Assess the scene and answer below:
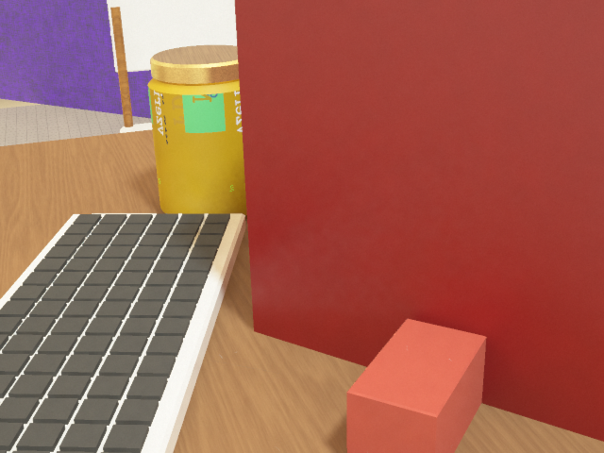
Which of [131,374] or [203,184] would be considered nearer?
[131,374]

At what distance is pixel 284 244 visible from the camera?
42.8 cm

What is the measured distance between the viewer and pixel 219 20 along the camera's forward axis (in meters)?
2.462

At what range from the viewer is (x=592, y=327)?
349 millimetres

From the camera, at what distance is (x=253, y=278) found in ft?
1.474

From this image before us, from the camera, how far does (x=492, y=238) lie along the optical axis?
0.360 metres

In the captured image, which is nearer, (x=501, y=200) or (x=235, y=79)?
(x=501, y=200)

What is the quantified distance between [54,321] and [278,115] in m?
0.173

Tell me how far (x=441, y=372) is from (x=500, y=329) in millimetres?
42

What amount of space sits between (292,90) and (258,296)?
4.85 inches

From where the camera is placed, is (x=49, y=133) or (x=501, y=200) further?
(x=49, y=133)

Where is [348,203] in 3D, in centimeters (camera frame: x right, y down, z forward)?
(2.3, -1.1, 39.6)

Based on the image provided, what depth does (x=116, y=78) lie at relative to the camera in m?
4.340

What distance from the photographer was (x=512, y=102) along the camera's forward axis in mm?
333

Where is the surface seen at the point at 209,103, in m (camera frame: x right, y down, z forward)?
(-0.065, -0.086, 0.566)

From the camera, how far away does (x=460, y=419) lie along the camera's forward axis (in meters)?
0.359

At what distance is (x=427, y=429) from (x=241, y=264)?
0.243 m
